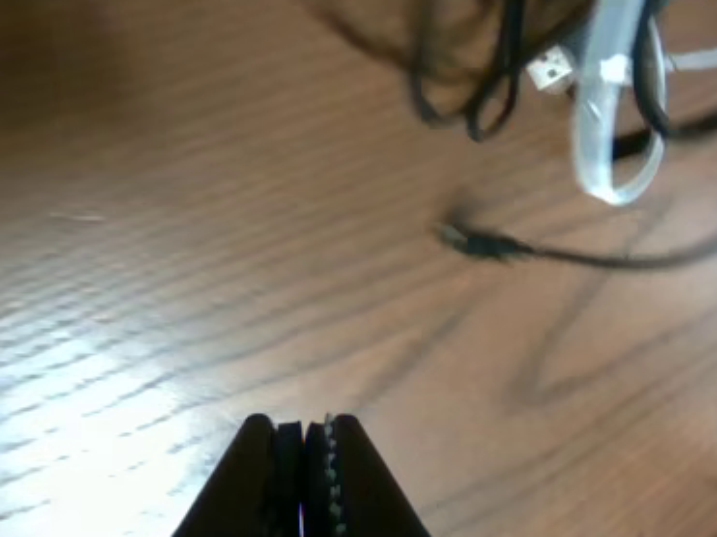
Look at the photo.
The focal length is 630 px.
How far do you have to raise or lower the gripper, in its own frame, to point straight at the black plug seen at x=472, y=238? Down 2.6 cm.
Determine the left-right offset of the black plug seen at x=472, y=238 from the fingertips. Right 5.9 cm.
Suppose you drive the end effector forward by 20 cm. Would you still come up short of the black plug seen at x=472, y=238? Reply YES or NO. NO.
